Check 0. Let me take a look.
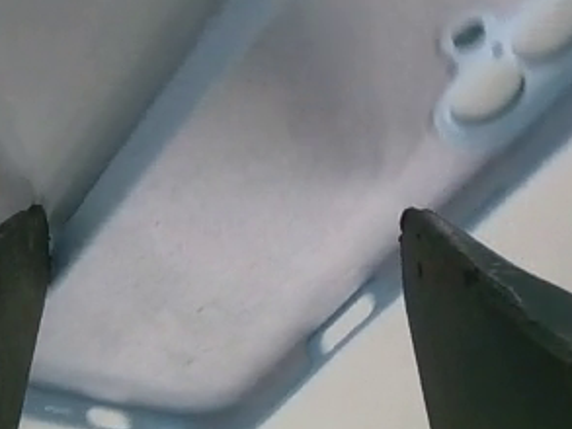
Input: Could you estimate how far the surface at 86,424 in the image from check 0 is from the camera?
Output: approximately 20.7cm
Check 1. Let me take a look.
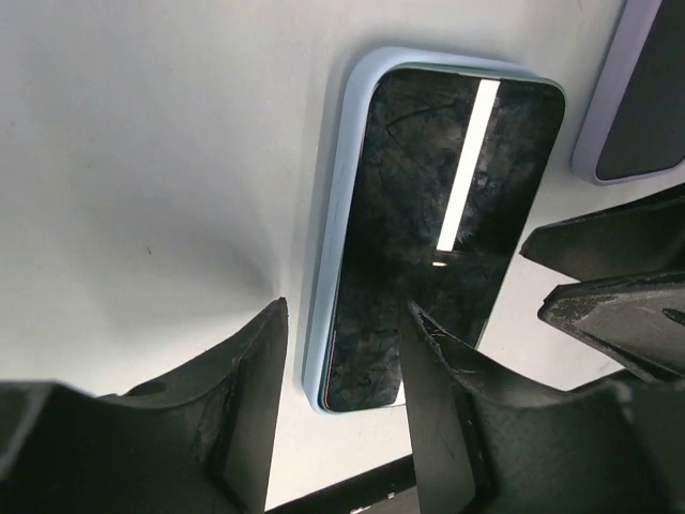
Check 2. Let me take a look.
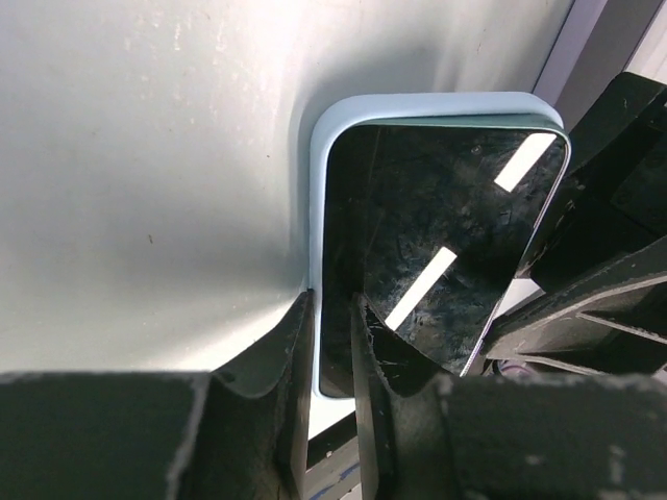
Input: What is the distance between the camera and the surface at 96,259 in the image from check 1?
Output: approximately 11.9cm
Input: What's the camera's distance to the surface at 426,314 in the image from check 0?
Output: approximately 13.6cm
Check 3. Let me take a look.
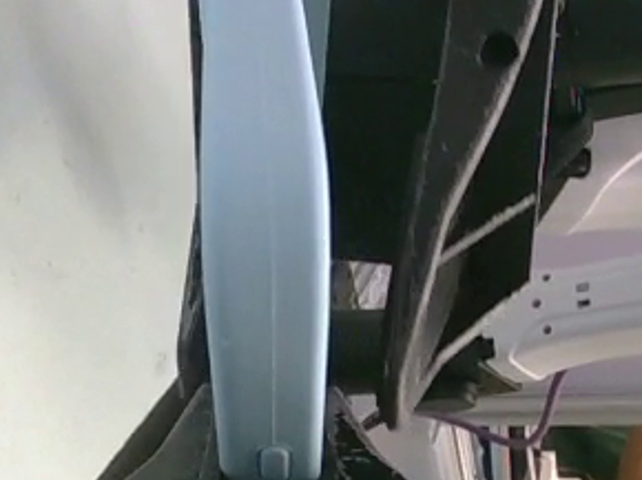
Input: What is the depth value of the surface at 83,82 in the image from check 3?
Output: approximately 41.3cm
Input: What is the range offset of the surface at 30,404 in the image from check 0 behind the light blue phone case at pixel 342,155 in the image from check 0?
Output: approximately 3.4cm
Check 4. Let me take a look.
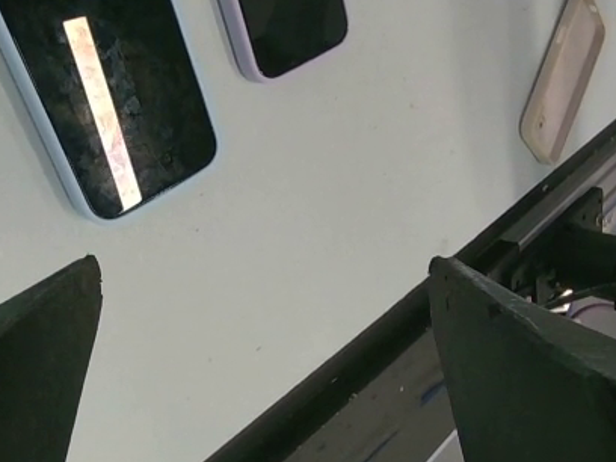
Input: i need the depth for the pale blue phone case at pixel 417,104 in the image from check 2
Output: approximately 11.0cm
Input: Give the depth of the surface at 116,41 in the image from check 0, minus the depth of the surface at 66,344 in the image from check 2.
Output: 2.6cm
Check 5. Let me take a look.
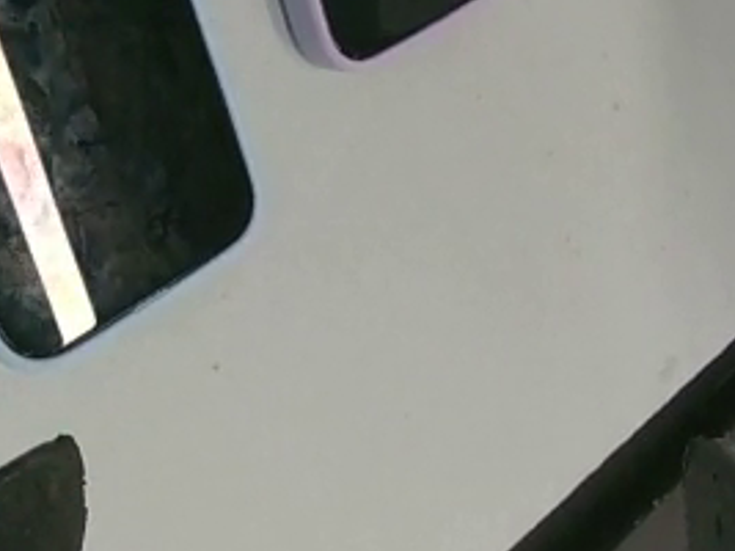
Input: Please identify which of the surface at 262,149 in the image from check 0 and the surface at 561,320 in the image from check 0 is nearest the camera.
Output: the surface at 561,320 in the image from check 0
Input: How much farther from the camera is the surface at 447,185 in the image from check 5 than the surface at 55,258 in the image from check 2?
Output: 23.9cm
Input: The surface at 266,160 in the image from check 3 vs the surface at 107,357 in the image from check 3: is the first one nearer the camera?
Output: yes
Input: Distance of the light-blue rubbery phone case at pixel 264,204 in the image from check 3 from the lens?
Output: approximately 8.3cm
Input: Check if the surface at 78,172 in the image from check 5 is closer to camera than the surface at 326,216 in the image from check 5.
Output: yes
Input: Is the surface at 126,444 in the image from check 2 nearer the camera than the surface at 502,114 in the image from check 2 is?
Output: yes
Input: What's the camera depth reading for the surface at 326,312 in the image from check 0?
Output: approximately 19.8cm
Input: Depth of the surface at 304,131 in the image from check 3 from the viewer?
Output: approximately 8.6cm
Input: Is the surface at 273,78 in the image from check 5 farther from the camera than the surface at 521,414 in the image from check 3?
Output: no
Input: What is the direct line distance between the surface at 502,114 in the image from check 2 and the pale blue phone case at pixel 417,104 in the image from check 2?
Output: approximately 2.7cm
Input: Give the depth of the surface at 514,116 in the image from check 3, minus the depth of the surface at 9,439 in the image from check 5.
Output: -3.3cm
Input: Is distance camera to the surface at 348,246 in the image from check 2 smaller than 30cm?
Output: yes
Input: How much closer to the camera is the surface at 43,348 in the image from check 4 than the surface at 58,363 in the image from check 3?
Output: 26.5cm
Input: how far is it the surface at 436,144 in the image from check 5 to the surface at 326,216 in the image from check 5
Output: approximately 4.6cm
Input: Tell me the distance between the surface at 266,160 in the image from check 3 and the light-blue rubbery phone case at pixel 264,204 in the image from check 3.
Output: approximately 0.4cm
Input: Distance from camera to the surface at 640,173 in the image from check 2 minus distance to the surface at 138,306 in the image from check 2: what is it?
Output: approximately 6.4cm
